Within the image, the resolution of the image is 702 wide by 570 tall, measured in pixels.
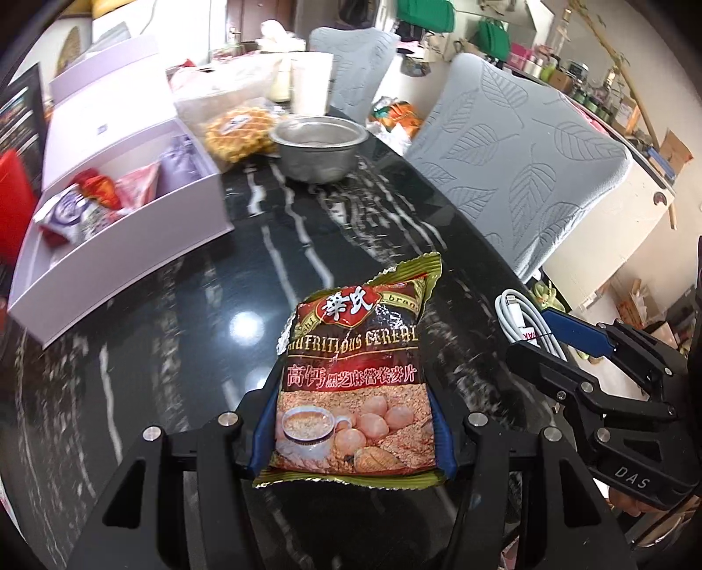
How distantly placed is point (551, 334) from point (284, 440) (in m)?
0.167

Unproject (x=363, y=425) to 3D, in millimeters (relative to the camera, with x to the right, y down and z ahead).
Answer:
(5, 43, 83)

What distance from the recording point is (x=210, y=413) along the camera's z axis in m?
0.132

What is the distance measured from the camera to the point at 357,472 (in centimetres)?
7.7

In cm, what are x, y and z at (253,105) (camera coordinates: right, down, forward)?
(-12.5, -25.0, 27.0)

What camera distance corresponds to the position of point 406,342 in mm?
91

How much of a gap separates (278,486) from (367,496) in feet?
0.160

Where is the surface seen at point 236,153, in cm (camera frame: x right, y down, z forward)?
(-12.6, -16.0, 25.0)

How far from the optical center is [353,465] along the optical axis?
7.7 cm

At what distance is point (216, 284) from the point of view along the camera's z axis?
7.12 inches

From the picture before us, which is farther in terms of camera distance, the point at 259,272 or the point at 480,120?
the point at 480,120

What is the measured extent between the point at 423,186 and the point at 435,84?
6.953 feet

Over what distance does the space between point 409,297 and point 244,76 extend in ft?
1.213

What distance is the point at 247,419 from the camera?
0.255ft

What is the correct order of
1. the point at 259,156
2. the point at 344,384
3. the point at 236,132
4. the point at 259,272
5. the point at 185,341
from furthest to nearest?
the point at 259,156 → the point at 236,132 → the point at 259,272 → the point at 185,341 → the point at 344,384

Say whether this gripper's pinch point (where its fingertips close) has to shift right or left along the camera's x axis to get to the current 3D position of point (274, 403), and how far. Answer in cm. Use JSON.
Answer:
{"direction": "left", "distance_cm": 2.6}

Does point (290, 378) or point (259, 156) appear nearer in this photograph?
point (290, 378)

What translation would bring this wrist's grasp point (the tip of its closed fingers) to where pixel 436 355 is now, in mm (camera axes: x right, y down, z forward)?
(59, 5, 43)

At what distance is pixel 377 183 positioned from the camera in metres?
0.283

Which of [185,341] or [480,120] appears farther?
[480,120]

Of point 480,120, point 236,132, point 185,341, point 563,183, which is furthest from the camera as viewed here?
point 480,120

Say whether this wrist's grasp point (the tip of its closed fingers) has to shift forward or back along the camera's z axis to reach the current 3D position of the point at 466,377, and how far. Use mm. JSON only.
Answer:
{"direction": "forward", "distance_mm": 36}

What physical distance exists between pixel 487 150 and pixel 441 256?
367mm

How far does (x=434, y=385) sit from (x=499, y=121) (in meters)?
0.550

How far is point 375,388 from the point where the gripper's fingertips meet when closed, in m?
0.045

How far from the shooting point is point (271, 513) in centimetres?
10.5

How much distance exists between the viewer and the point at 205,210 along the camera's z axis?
0.181m
